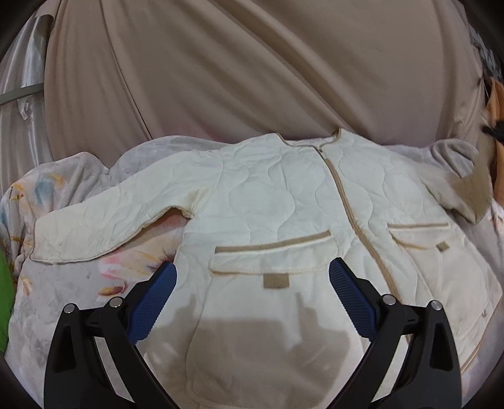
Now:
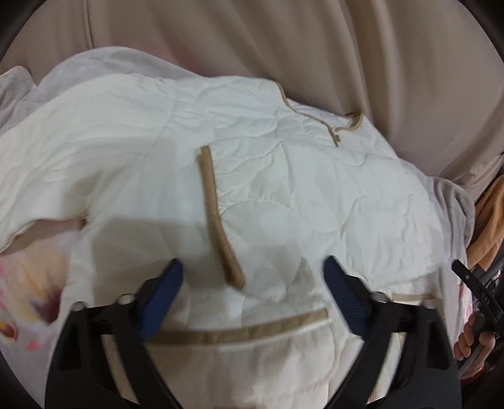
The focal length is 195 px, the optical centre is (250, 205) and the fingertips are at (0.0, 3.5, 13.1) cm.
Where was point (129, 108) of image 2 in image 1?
[200, 167]
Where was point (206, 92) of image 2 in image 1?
[237, 152]
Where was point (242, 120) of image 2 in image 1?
[261, 160]
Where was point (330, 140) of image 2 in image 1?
[316, 153]
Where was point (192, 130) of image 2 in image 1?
[236, 170]
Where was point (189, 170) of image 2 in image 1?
[241, 186]
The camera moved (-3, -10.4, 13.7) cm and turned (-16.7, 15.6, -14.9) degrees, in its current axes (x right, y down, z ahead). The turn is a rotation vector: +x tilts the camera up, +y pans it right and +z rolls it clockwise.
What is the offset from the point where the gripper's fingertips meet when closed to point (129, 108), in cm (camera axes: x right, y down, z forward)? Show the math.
Same point in image 1: (200, 167)
Lens distortion: too large to triangulate
Estimated depth ~ 14.8 cm
Right of the camera ~ -11.9 cm
Down from the camera ~ -9.6 cm
From the fingertips = (right, down, depth) - fingertips = (-11.9, -9.6, 14.8) - (0.0, 3.5, 13.1) = (-11.9, -13.1, 1.7) cm
Between the fingers? no
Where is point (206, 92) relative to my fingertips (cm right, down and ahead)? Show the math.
Same point in image 1: (237, 152)
Lens distortion: too large to triangulate
Estimated depth ~ 20.3 cm
Right of the camera ~ -5.3 cm
Down from the camera ~ -13.6 cm
From the fingertips = (right, down, depth) - fingertips = (-5.3, -13.6, 20.3) - (0.0, 3.5, 13.1) = (-5.3, -17.1, 7.2) cm
Between the fingers? no
